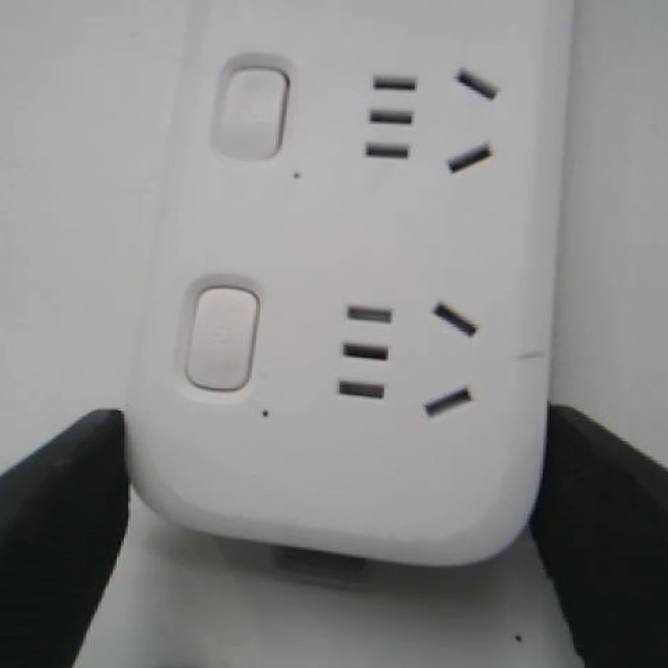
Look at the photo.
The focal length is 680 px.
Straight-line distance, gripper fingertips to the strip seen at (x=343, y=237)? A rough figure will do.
43 mm in a straight line.

